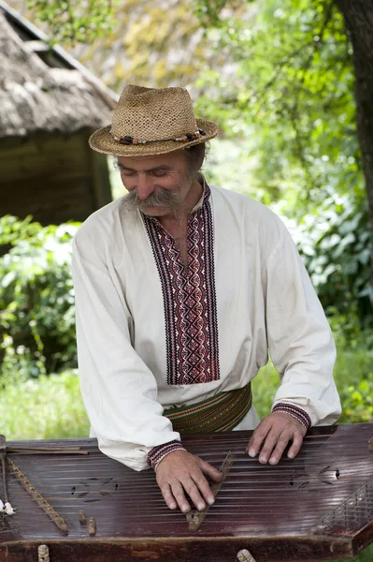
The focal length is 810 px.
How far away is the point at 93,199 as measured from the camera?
28.0 ft

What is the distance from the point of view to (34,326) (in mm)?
7043

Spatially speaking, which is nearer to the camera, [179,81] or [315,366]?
[315,366]

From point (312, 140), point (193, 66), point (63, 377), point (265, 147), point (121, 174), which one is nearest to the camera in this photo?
point (121, 174)

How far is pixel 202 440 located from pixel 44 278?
479 cm

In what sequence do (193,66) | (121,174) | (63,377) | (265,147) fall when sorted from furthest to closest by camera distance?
1. (193,66)
2. (265,147)
3. (63,377)
4. (121,174)

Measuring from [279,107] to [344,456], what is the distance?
4258mm

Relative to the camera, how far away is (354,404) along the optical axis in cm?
505

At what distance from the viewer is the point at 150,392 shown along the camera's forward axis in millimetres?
2422

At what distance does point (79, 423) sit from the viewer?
509 centimetres

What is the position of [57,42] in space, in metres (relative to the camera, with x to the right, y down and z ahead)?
(-0.86, -1.58, 5.35)

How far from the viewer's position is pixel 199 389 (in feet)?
8.55

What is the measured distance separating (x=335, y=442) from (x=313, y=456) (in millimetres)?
95

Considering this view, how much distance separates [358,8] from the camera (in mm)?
3549

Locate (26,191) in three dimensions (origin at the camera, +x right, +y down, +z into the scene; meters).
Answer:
(-1.64, -0.91, 8.26)

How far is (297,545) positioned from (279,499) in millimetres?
210

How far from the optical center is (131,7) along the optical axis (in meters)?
12.8

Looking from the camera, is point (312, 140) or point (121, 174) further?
point (312, 140)

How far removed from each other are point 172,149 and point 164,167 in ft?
0.27

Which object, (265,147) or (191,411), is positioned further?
(265,147)

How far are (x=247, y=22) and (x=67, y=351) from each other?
414cm

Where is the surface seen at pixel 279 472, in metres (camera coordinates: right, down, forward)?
(0.26, 0.52, 2.20)

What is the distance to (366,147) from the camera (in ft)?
13.7
